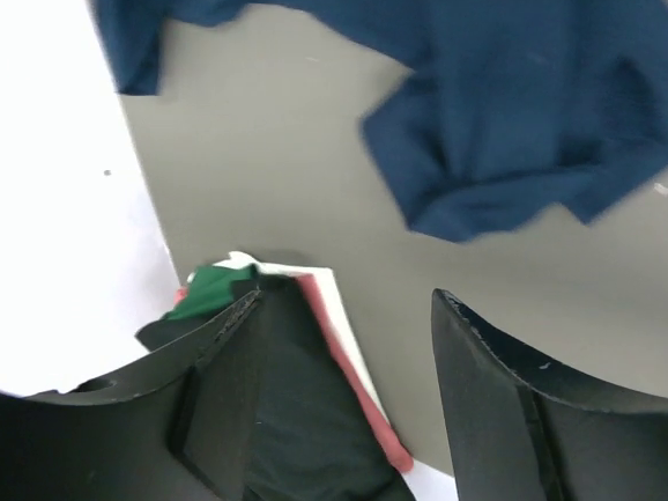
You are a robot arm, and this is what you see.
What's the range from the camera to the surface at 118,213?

It's about 49.7 cm away.

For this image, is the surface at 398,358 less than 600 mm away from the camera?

Yes

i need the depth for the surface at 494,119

It's roughly 21.9 cm from the lens.

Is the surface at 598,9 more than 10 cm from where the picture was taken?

Yes

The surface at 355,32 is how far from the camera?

I'd say 27.4 cm.

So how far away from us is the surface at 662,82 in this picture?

Roughly 19.6 cm.

